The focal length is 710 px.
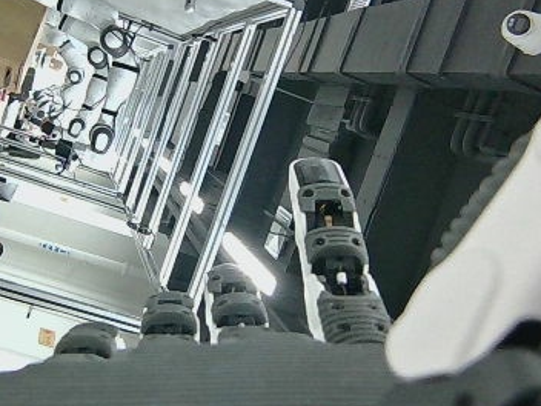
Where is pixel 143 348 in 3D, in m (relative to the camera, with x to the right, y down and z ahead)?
(-0.018, 0.020, 0.099)

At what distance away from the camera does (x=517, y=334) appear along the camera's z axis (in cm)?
8.0

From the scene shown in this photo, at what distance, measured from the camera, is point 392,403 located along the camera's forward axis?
0.079 meters

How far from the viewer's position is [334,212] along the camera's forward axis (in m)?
0.215

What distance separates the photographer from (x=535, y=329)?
0.080 m

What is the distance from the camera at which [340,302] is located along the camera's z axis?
178 mm

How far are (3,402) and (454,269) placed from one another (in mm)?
57

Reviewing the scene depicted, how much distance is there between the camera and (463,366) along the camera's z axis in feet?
0.261

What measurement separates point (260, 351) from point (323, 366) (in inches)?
0.40

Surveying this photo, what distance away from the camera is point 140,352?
0.108 m

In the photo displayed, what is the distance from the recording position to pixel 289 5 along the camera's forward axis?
7.424 feet

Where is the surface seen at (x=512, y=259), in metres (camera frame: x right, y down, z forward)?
(0.026, 0.006, 0.082)

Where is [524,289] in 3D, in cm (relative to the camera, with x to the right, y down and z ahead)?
(2.7, 0.9, 8.0)

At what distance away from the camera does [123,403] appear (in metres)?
0.090
